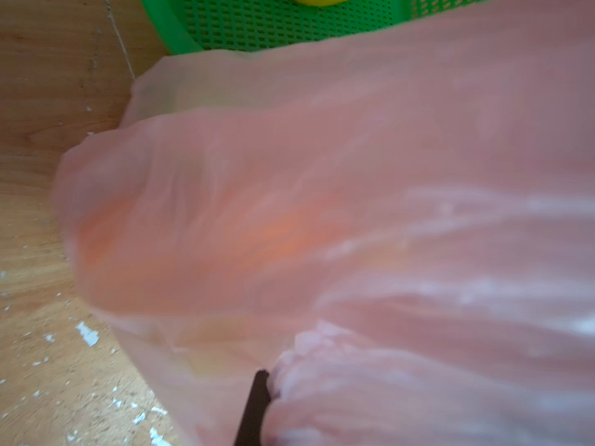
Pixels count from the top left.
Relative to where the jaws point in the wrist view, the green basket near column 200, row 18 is 13 centimeters up.
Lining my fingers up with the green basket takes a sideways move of 6 centimeters to the left.
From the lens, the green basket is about 26 centimeters away.
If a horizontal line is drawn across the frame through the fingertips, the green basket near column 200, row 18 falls above it.
